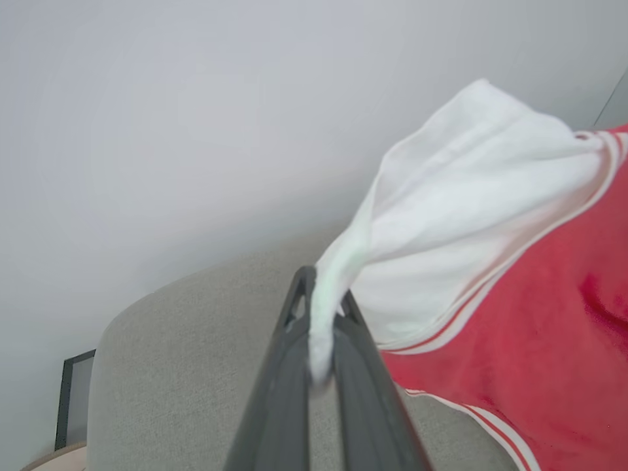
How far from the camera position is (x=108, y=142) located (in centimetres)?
38.3

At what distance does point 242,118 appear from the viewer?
0.404m

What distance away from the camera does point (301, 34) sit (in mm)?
341

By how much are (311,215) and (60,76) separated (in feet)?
1.288

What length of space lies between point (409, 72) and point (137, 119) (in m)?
0.345

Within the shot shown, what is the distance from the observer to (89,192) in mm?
422

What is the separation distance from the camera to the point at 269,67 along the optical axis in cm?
36.1

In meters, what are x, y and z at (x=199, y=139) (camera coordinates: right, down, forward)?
(-0.148, -0.124, 0.413)

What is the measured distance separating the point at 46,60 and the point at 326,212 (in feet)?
1.398

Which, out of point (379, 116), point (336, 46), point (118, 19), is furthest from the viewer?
point (379, 116)

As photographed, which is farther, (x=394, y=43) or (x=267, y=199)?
(x=267, y=199)

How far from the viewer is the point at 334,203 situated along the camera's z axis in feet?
1.893

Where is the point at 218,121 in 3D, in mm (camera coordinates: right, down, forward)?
(-120, -143, 399)

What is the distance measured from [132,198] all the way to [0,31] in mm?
227

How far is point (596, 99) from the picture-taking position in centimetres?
55.4

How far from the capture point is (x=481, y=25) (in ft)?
1.260

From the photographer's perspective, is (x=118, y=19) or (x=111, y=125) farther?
(x=111, y=125)

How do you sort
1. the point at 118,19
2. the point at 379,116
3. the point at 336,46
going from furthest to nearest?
the point at 379,116 → the point at 336,46 → the point at 118,19

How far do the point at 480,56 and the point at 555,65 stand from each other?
156 mm

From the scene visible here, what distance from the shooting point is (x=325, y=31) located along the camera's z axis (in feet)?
1.128

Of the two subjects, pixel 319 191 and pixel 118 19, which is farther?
pixel 319 191

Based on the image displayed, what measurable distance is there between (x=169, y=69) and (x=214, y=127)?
3.36 inches

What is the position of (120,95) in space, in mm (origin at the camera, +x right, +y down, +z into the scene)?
(-212, -153, 343)
